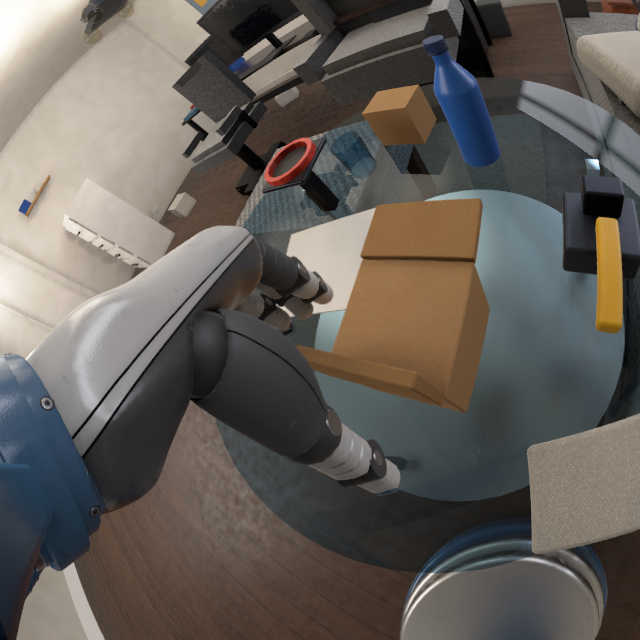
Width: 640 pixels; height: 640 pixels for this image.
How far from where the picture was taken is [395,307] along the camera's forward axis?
0.304 meters

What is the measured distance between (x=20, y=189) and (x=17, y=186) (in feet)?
0.216

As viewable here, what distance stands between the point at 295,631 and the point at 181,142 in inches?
223.13

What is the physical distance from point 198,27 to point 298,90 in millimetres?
2114

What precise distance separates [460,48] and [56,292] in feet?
16.127

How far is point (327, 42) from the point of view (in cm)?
147.7

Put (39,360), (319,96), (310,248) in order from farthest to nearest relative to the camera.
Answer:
(319,96) → (310,248) → (39,360)

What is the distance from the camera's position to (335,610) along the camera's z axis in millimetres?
879

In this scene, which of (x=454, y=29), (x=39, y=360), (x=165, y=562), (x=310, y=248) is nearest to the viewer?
(x=39, y=360)

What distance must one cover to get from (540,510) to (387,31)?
2.003m

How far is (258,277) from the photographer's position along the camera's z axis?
153 millimetres

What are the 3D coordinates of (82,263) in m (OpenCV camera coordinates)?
(-3.206, -0.763, 3.409)

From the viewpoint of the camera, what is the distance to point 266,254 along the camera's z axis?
182mm

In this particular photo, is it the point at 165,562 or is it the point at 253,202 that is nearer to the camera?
the point at 253,202

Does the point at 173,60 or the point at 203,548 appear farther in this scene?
the point at 173,60

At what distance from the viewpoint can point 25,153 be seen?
2.433 meters

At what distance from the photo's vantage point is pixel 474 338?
0.974 feet

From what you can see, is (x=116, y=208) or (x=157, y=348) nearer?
(x=157, y=348)

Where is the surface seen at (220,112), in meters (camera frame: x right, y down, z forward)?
(-0.801, -1.671, 2.093)

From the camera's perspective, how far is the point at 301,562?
1.057m

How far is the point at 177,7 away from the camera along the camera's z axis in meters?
2.572

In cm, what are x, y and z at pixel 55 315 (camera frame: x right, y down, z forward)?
(-351.7, -6.0, 319.9)

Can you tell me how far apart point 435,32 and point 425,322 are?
170.9 cm
